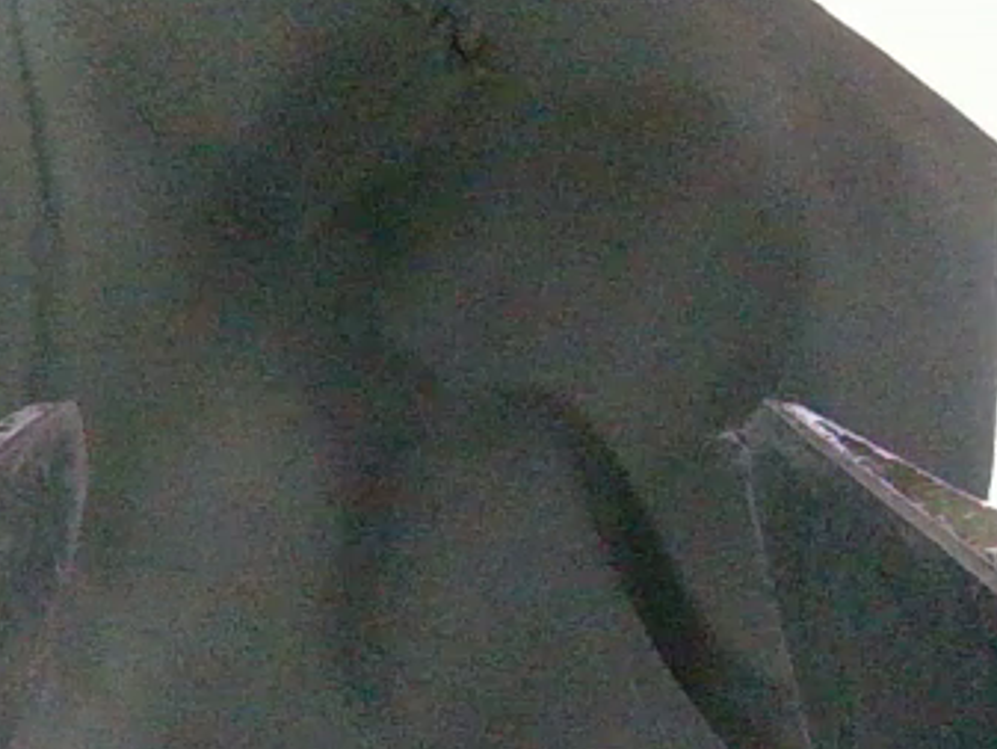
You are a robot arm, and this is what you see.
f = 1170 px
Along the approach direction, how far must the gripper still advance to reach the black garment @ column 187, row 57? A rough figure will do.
The black garment @ column 187, row 57 is 6 centimeters ahead.
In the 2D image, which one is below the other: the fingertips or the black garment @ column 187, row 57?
In the 2D image, the fingertips are below the black garment @ column 187, row 57.
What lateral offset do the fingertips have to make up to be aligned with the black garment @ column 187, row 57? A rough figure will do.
Should be 3 centimeters left.
